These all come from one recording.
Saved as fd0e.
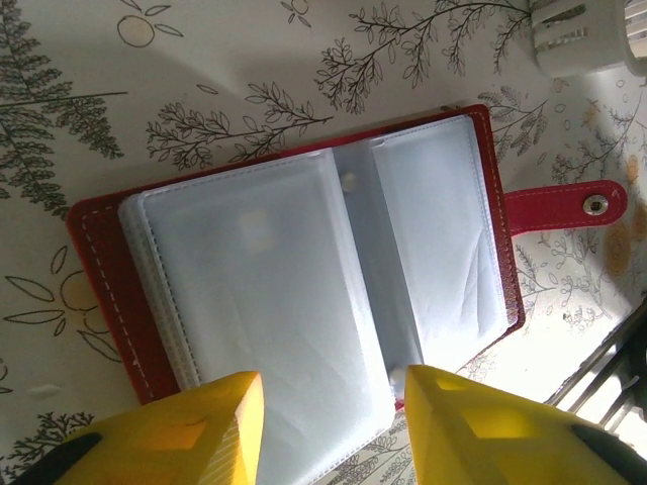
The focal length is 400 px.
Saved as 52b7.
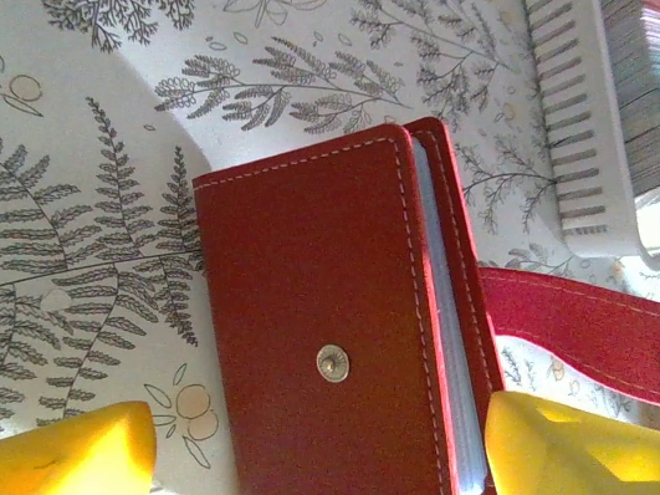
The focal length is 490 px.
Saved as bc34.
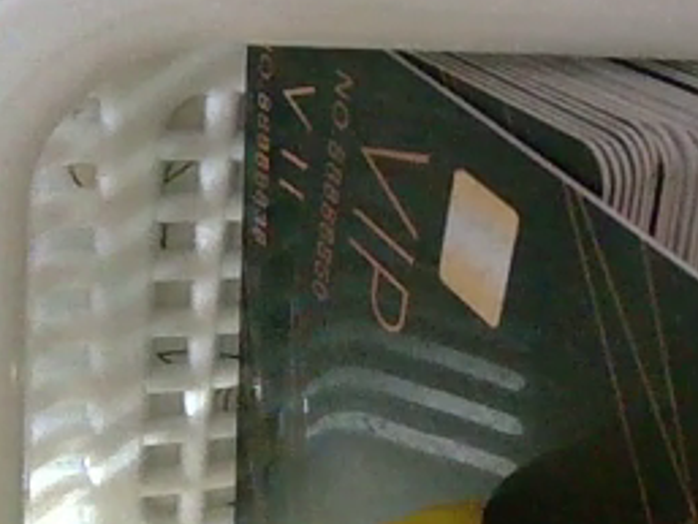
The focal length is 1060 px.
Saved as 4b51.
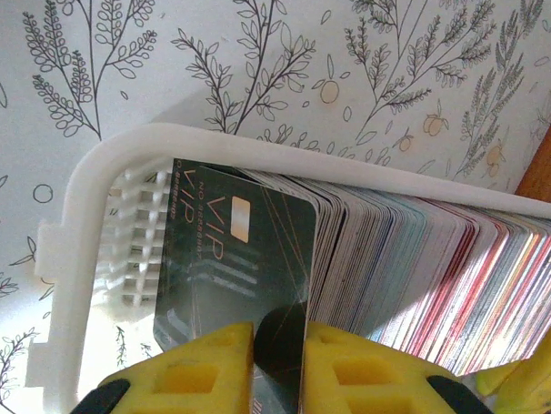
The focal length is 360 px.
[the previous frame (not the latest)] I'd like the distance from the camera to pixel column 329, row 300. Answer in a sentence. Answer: In camera coordinates, pixel column 329, row 300 has a depth of 11 cm.
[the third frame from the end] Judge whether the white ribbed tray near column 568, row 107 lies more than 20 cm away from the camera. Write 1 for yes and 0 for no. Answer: 1
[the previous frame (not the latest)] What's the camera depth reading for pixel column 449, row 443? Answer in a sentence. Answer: The depth of pixel column 449, row 443 is 9 cm.
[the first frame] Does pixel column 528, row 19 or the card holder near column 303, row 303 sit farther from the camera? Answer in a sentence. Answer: Of pixel column 528, row 19 and the card holder near column 303, row 303, the more remote from the camera is pixel column 528, row 19.
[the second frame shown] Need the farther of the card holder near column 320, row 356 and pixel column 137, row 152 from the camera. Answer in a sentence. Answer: Of the card holder near column 320, row 356 and pixel column 137, row 152, the more distant from the viewpoint is pixel column 137, row 152.
